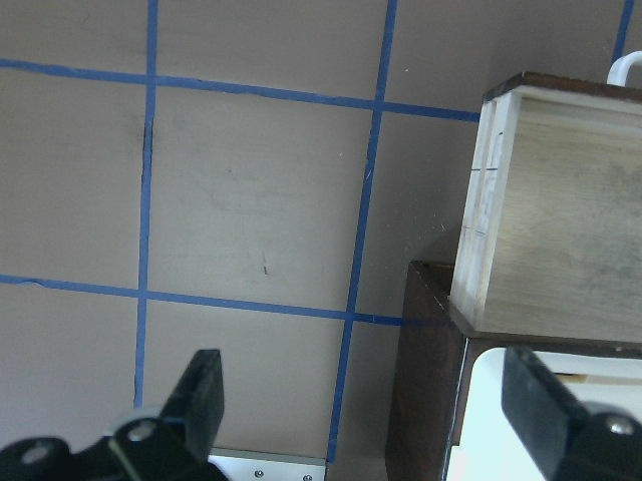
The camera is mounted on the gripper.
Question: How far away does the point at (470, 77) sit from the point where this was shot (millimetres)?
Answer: The depth is 488 mm.

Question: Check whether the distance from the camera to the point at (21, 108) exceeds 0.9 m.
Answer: no

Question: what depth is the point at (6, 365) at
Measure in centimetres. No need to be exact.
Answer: About 55 cm from the camera.

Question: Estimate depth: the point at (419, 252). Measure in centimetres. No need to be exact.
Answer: I'd estimate 53 cm.

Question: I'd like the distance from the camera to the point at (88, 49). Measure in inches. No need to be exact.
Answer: Its depth is about 19 in.

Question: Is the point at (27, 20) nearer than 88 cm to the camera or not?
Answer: yes

